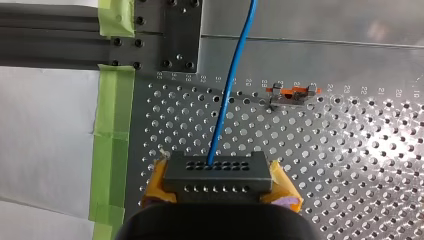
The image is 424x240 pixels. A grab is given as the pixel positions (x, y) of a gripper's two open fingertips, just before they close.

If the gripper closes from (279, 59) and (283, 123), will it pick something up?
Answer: Yes

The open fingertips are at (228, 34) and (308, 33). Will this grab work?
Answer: No

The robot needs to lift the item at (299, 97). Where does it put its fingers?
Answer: [[287, 110], [289, 73]]

